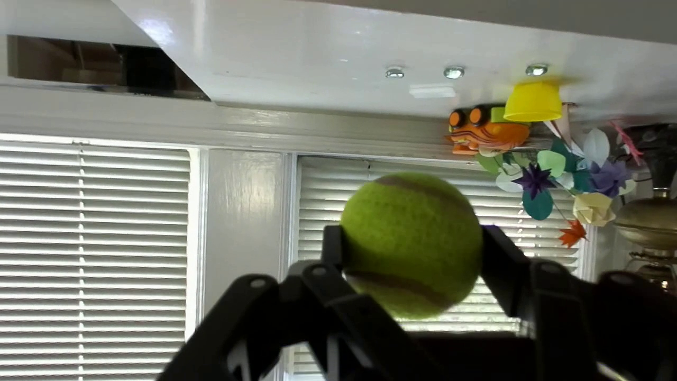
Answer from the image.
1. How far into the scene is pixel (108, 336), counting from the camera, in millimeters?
It's about 684 mm away.
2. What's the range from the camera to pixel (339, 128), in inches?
About 27.3 in.
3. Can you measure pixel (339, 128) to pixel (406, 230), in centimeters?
It comes to 56.9 cm.
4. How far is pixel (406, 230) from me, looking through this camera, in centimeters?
Somewhere near 13.9 cm.
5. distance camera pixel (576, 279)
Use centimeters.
It's about 12.3 cm away.
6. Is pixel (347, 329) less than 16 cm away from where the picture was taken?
Yes.
